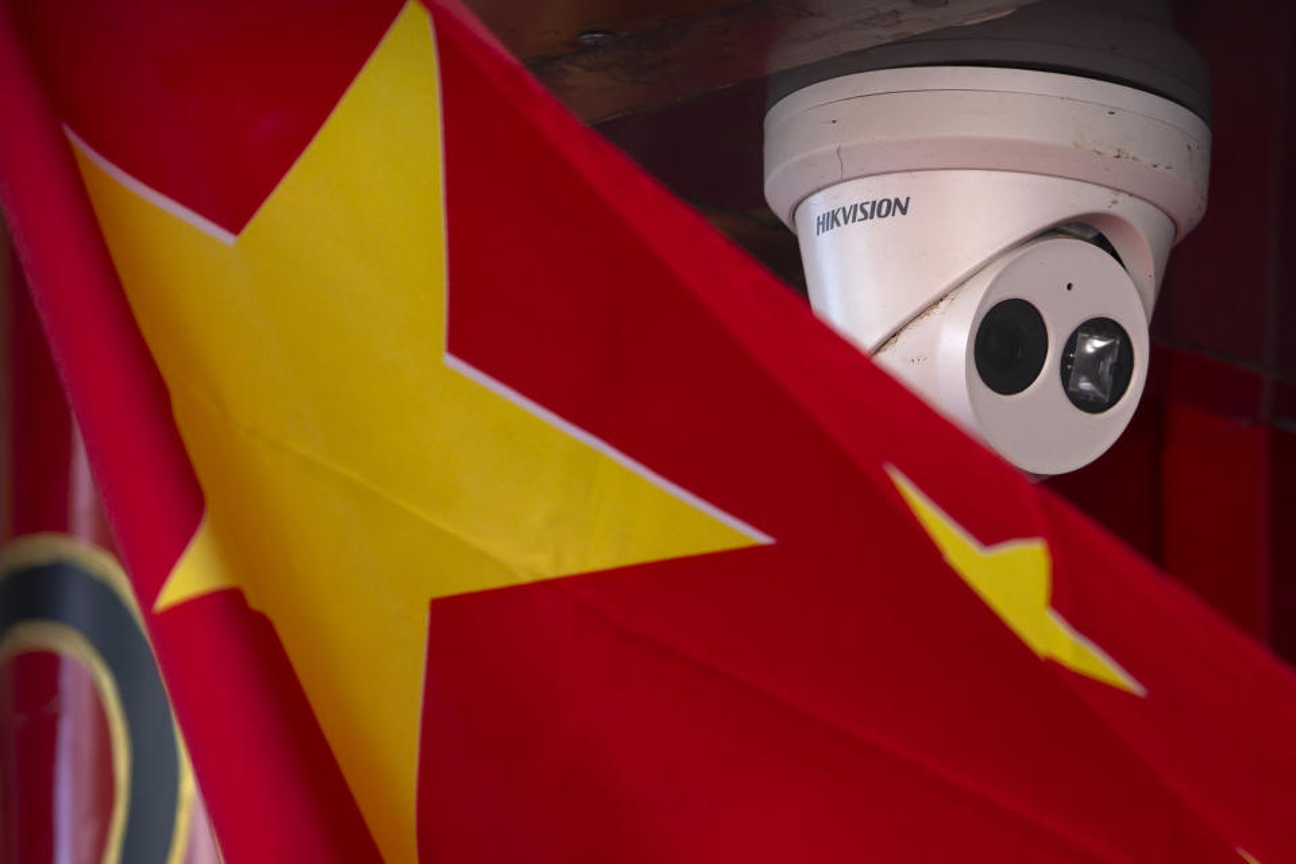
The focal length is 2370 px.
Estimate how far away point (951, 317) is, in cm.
66.2
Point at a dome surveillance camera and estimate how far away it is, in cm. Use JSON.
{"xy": [992, 239], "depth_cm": 66.2}
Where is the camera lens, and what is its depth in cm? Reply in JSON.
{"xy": [1098, 365], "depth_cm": 68.1}
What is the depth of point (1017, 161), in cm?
66.0
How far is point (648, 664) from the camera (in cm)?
51.8
